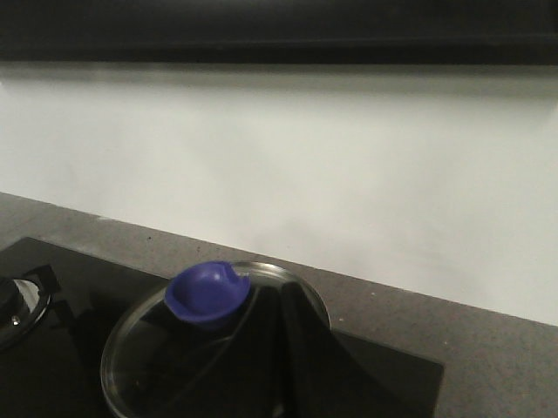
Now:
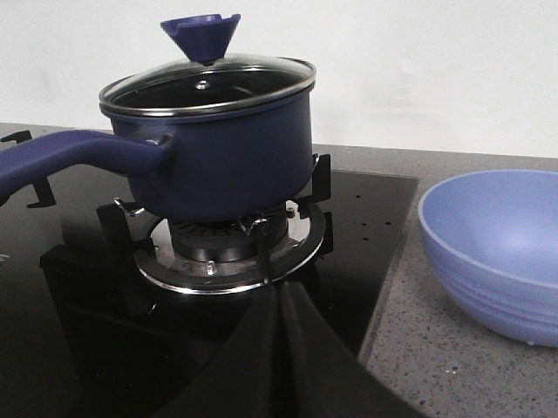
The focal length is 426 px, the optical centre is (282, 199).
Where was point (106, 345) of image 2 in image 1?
out of view
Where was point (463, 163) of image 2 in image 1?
[496, 335]
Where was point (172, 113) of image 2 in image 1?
out of view
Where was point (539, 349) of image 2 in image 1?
out of view
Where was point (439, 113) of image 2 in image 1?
[472, 267]
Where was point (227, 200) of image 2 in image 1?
out of view
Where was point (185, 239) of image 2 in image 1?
out of view
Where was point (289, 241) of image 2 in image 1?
out of view
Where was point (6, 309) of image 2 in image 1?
out of view
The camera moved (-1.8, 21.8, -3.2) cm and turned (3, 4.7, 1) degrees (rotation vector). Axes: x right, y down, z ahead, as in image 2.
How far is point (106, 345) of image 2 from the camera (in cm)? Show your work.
Same point in image 1: out of view, so can't triangulate
Estimated depth ≈ 29.8 cm
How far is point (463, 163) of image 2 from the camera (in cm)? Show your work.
Same point in image 1: (496, 335)
Lens distortion: small
With the camera's turn undone = (496, 335) rotated by (-3, -4.7, -1) degrees = (460, 351)
Shift in y = 351 - 163 = 188 px
Pixels from centre = 351 - 199 = 152 px
Depth = (focal length * move down - pixels from centre * move ahead) / shift = (426 * 21.8 - 152 * (-3.2)) / 188 = (9286.8 - (-486.4)) / 188 = 9773.2 / 188 = 52.0 cm
